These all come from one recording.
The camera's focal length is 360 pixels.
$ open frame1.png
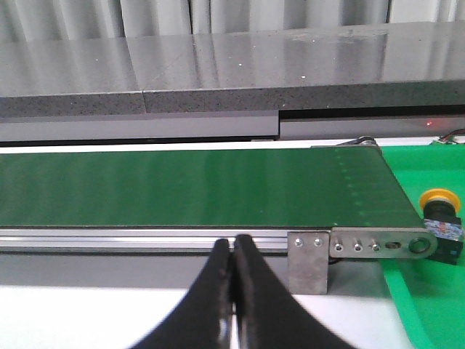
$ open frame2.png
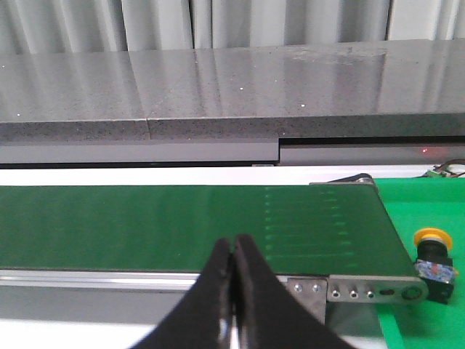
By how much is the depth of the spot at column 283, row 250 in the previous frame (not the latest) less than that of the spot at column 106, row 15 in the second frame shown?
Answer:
33.2 inches
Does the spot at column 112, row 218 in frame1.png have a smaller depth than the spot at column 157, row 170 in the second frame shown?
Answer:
yes
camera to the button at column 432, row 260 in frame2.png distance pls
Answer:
14.4 inches
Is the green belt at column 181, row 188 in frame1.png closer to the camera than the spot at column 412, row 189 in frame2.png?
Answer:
yes
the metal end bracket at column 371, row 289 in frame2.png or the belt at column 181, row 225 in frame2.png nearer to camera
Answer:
the metal end bracket
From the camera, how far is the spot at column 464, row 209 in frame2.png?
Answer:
19.1 inches
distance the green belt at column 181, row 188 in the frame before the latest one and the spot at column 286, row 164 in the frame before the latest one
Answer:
4.6 inches
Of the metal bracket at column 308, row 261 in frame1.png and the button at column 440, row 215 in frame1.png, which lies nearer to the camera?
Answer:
the metal bracket
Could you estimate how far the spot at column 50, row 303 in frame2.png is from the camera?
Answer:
15.3 inches
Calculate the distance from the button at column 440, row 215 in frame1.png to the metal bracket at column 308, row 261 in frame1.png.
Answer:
6.0 inches
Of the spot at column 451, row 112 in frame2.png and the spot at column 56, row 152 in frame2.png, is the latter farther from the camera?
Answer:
yes
